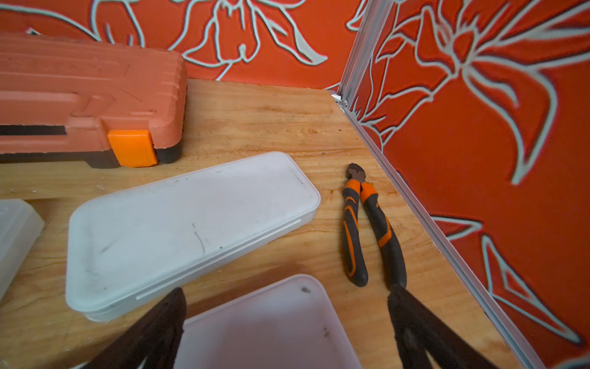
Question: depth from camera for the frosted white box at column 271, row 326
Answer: 138 millimeters

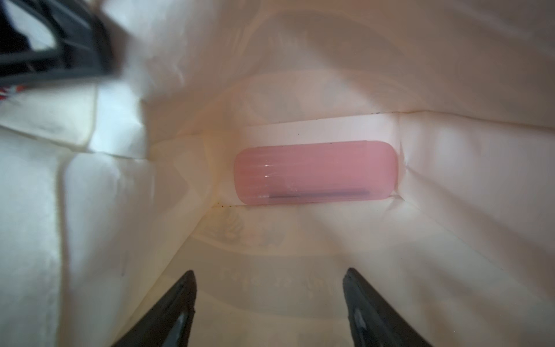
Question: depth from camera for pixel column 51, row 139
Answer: 76 millimeters

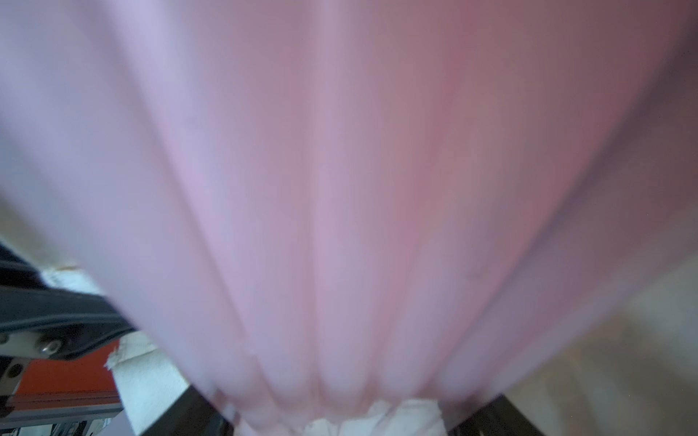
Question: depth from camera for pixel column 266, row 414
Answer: 69 millimeters

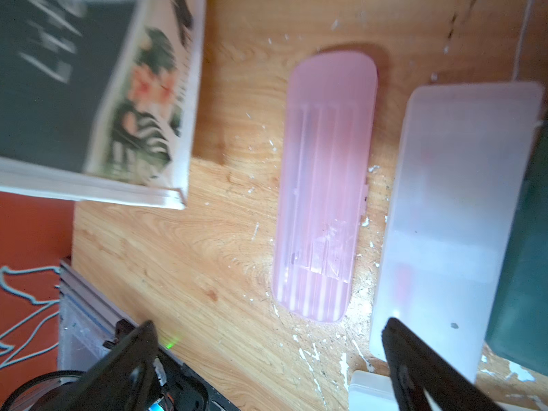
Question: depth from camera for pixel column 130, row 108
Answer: 181 millimeters

